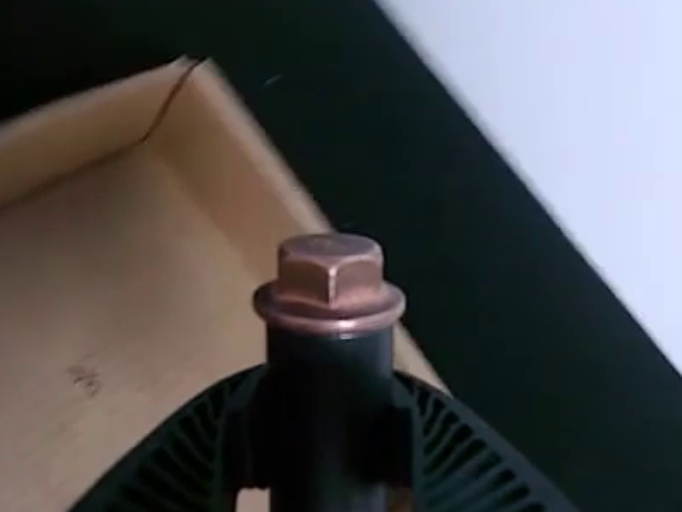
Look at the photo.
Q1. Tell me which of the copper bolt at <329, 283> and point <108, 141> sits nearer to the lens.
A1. copper bolt at <329, 283>

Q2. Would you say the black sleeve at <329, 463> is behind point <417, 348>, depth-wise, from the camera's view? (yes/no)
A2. No

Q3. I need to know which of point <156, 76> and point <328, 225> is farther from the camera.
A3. point <328, 225>

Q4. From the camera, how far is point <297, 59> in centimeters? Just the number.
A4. 32.0

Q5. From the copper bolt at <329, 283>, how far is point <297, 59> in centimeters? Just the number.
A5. 22.2

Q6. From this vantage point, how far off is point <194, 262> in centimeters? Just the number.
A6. 26.1

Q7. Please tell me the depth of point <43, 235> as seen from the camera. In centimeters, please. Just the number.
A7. 24.2

